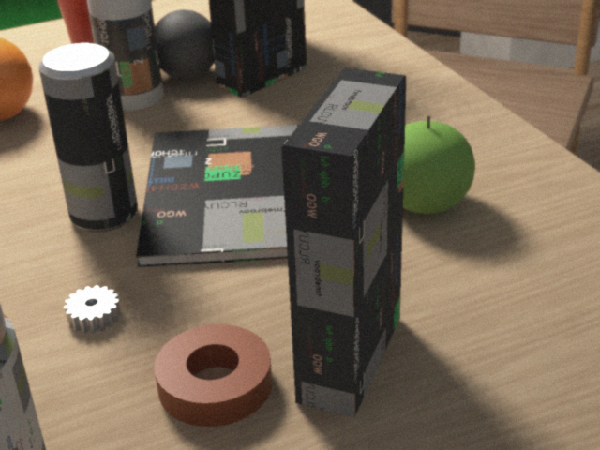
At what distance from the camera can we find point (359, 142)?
480 mm

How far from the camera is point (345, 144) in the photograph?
47.8cm

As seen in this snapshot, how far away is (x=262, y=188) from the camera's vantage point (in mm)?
762

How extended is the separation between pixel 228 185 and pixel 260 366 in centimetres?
22.4

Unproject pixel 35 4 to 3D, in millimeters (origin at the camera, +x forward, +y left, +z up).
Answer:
(2373, 647, 539)

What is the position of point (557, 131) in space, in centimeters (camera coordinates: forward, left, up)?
(176.6, -46.8, 17.0)

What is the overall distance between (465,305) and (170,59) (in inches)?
16.25

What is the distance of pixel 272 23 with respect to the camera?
90.7 centimetres

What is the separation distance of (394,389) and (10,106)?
470 millimetres

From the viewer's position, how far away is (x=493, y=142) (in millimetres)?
830

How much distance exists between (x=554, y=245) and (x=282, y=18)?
358 millimetres

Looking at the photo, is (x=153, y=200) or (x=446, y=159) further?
(x=153, y=200)

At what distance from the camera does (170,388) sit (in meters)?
0.566

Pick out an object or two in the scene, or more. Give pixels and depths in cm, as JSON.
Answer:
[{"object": "can", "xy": [89, 136], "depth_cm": 68.9}, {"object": "book", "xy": [215, 197], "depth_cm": 75.5}]

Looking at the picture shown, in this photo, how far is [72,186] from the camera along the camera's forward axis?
2.347 feet

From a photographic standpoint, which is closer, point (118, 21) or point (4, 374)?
point (4, 374)

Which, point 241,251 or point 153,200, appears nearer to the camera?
point 241,251

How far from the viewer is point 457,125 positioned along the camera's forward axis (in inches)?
33.75
